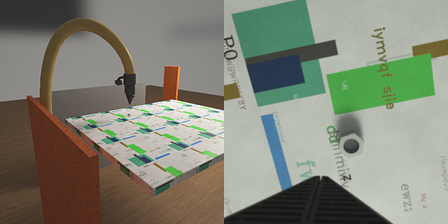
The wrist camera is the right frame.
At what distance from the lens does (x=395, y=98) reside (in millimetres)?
196

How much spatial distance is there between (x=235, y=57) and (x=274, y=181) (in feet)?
0.355

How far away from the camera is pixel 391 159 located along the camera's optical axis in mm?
208

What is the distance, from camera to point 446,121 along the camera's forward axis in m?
0.200

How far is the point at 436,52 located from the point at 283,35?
0.390ft

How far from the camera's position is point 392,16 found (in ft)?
0.595

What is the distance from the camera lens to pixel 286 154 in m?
0.207

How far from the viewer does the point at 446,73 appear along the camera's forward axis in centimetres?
19.1

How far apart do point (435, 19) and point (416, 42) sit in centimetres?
2.2

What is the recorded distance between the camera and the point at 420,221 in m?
0.222

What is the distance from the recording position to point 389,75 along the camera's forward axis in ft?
0.629

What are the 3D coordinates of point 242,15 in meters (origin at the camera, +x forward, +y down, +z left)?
(0.181, -0.072, 0.069)

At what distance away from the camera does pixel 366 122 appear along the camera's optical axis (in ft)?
0.658

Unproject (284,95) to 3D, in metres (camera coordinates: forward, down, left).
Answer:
(0.195, -0.014, 0.042)

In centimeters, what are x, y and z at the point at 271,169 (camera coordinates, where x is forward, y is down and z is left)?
(21.0, 4.9, 5.6)
